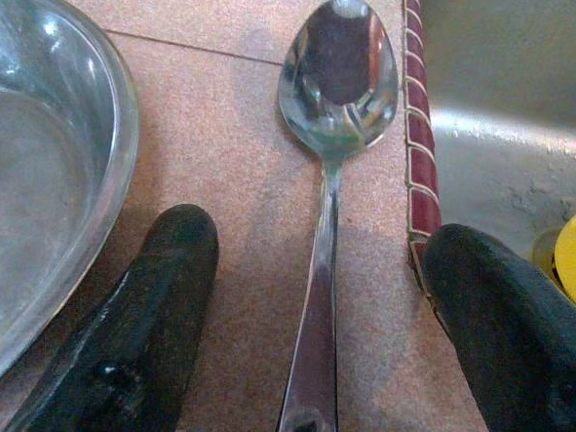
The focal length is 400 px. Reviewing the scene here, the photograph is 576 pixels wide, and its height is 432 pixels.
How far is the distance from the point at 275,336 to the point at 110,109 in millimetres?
75

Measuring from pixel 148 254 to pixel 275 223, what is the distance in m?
0.047

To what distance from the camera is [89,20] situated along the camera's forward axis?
0.114 metres

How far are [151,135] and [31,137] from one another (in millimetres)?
35

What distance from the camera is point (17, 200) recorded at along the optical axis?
0.372ft

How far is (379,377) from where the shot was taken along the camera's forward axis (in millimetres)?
95

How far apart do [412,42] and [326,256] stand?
0.130 metres

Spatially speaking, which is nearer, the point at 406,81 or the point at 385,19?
the point at 406,81

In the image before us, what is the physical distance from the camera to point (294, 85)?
0.410ft

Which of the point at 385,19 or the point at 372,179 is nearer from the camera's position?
the point at 372,179

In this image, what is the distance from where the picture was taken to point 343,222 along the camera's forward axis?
120mm

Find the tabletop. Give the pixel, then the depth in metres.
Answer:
(227, 109), 0.143 metres

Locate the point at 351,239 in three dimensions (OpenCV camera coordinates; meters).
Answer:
(0.019, 0.007, 0.117)

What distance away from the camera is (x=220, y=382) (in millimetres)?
90

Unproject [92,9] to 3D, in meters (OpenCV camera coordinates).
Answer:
(-0.084, -0.089, 0.169)

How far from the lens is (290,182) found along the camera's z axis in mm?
127

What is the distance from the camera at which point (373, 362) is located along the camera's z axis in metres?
0.097

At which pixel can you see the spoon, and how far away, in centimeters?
[333,89], 12.3 centimeters

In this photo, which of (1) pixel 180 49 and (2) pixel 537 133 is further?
(2) pixel 537 133
